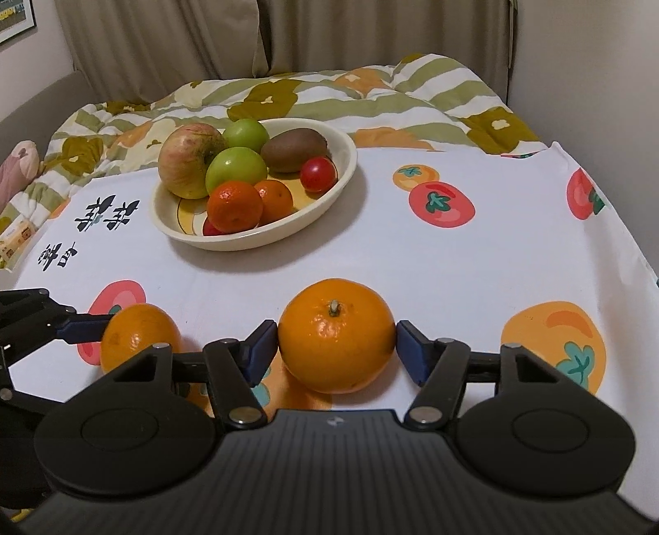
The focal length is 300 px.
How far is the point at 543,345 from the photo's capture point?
159mm

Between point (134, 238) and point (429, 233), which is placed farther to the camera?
point (134, 238)

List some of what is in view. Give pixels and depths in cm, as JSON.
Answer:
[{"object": "stemmed orange", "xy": [335, 335], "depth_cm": 11.8}, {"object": "cream bowl", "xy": [329, 201], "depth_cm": 23.1}]

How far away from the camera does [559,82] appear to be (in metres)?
0.678

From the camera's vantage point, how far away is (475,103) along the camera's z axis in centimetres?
76.4

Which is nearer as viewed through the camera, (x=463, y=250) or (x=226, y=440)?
(x=226, y=440)

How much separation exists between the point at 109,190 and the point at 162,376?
0.413 metres

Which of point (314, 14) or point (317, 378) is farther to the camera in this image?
point (314, 14)

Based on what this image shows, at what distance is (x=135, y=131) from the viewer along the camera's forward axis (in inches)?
36.10

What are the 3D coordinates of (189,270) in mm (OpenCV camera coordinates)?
(-117, 14, 232)

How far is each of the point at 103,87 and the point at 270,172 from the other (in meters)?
1.692

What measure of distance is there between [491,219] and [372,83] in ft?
2.960

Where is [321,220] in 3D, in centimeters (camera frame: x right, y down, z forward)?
(-1.0, -2.7, 25.4)

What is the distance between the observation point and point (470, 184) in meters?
0.273

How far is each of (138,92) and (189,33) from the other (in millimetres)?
462

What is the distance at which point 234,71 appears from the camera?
108.5 centimetres

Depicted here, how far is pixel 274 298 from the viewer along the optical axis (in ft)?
0.679

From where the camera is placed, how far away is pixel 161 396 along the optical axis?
0.057m
